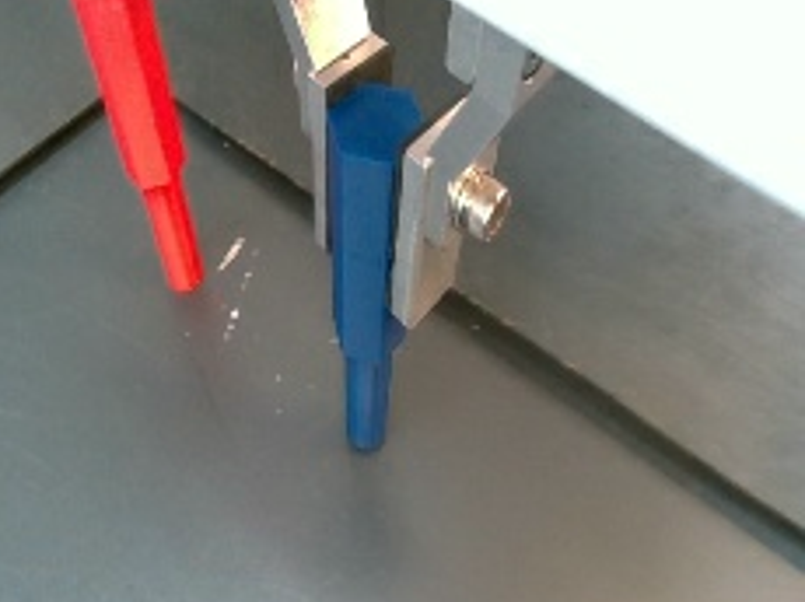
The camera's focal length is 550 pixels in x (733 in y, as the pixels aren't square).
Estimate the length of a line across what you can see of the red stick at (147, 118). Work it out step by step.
True size ≈ 2.0 cm
Opposite edges: (114, 127), (172, 112)
Size in pixels = √((172 − 114)² + (127 − 112)²) = 60 px
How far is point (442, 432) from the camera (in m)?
0.204
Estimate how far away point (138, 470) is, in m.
0.199
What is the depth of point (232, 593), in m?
0.178
